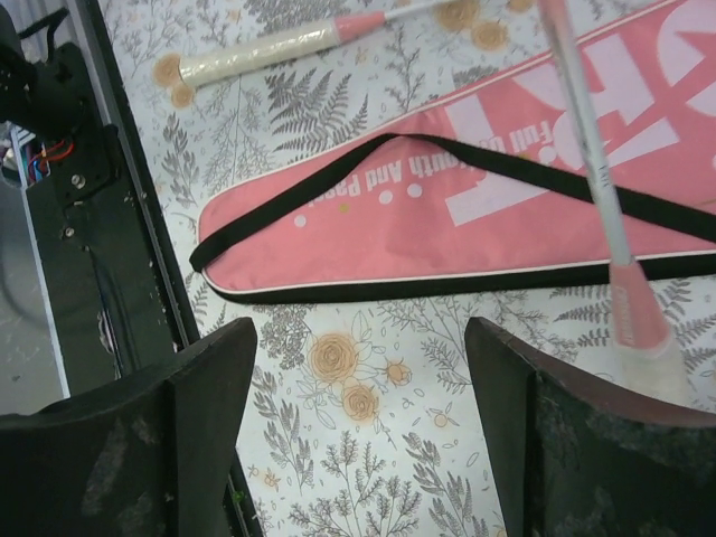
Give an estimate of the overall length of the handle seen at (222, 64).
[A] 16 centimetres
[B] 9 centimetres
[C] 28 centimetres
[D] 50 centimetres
[A]
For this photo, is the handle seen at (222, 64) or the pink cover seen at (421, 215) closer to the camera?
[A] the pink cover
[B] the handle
[A]
